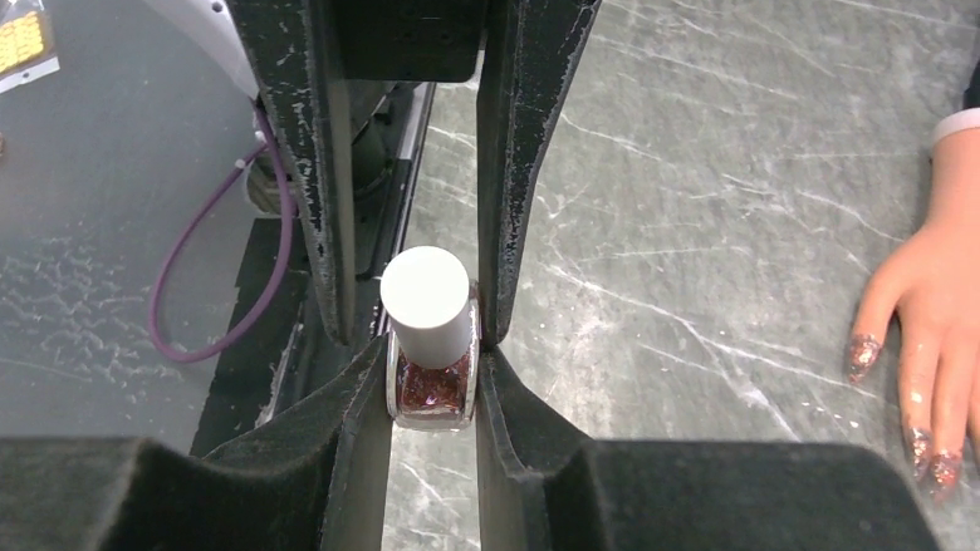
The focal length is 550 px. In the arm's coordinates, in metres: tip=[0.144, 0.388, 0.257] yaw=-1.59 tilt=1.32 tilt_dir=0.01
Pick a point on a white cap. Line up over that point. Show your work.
White cap: at (422, 279)
Spot straight below the gripper: (436, 350)
Gap right in the picture ≈ 0.007 m (measured parallel to the ground, though from here the point appears left of the landing spot)
Gap up in the picture ≈ -0.006 m (measured parallel to the ground, though from here the point appears above the landing spot)
Picture right, in the arm's axes = (cos(yaw), sin(yaw)) = (cos(-1.59), sin(-1.59)) = (-0.019, -1.000)
Picture up, in the arm's axes = (-sin(yaw), cos(yaw)) = (1.000, -0.019)
Move = gap right × picture right + gap up × picture up = 0.007 × (-0.019, -1.000) + (-0.006) × (1.000, -0.019) = (-0.006, -0.007) m
Goal = tip + move = (0.144, 0.388) + (-0.006, -0.007) = (0.138, 0.381) m
Distance to move = √((-0.006)² + (-0.007)²) = 0.009 m
Lined up to begin with (within 0.02 m)? 0.009 < 0.02, so yes
